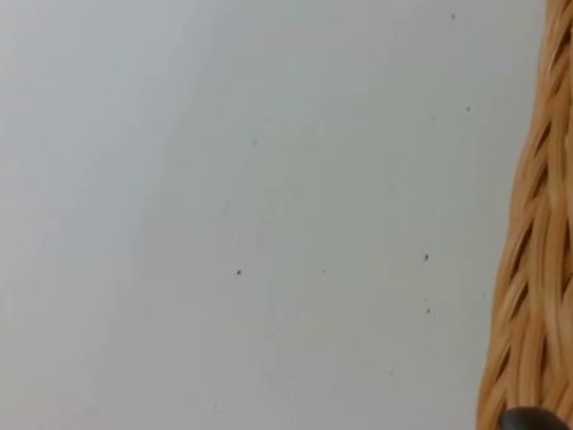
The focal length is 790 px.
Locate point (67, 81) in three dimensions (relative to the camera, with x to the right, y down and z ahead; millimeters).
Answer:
(-55, -34, 204)

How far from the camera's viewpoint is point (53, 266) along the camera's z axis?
19.6 centimetres

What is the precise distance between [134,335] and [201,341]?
1.7cm

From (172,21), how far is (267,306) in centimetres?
8.0

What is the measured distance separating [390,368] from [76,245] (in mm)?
89

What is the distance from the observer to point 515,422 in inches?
4.31

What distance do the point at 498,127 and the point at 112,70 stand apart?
113 millimetres

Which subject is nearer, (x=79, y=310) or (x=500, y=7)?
(x=79, y=310)

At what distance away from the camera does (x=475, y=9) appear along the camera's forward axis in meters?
0.243

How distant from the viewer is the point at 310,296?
0.696 feet

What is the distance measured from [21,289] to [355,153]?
3.75 inches

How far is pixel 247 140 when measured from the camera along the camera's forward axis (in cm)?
21.5

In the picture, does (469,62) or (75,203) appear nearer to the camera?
(75,203)

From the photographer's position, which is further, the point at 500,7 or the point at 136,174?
the point at 500,7

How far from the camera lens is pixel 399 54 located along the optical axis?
0.763 ft

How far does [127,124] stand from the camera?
8.13 inches

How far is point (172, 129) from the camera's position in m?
0.210

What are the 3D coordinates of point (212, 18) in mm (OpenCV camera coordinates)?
(-20, -53, 218)

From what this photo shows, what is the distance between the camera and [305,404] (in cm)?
20.7

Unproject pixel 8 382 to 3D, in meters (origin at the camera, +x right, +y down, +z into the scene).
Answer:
(-0.065, 0.039, 0.188)

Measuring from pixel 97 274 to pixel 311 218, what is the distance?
0.191 feet
